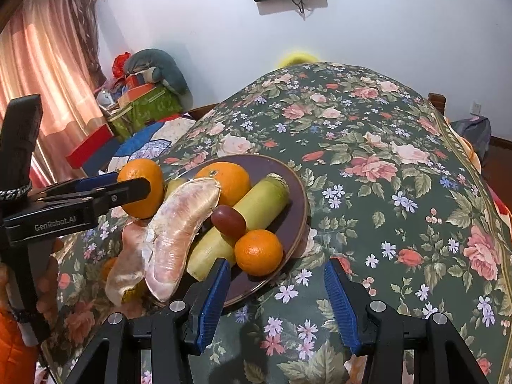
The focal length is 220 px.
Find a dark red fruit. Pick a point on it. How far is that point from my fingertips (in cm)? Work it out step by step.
Where the fingertips would meet: pixel (277, 271), depth ≈ 12.9 cm
Dark red fruit: pixel (228, 217), depth ≈ 14.7 cm
Forward = object depth − fingertip depth = 14.7 − 12.9 = 1.8 cm
Right of the fingertips ≈ -3.3 cm
Down from the fingertips ≈ -3.2 cm
Distance = √(forward² + right² + down²) = √(1.8² + (-3.3)² + (-3.2)²) = 4.9 cm
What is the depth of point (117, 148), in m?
0.93
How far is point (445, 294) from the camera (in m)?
0.13
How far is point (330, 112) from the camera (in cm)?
36.1
